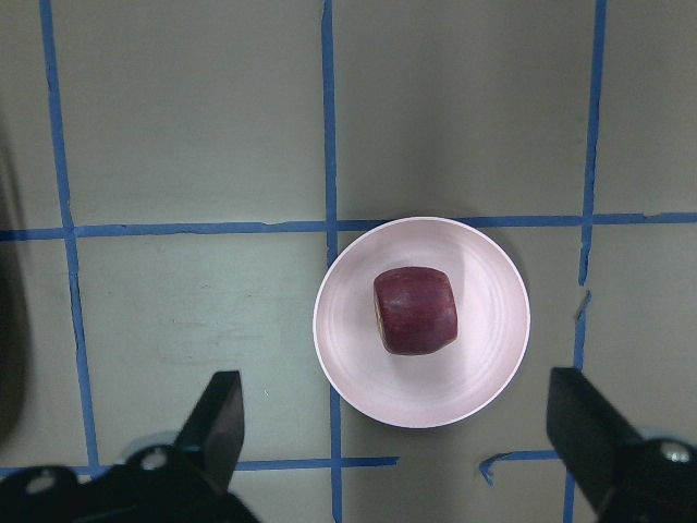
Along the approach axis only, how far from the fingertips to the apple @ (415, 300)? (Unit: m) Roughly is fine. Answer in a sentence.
The gripper's remaining advance to be level with the apple @ (415, 300) is 0.24 m.
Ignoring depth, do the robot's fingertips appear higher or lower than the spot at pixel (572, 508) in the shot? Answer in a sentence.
In the shot, the robot's fingertips appear higher than the spot at pixel (572, 508).
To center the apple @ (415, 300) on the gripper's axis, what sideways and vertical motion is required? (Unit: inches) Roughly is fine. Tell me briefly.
Move 1 in right and 2 in down.
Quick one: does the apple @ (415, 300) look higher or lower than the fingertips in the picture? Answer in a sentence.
In the picture, the apple @ (415, 300) appears higher than the fingertips.
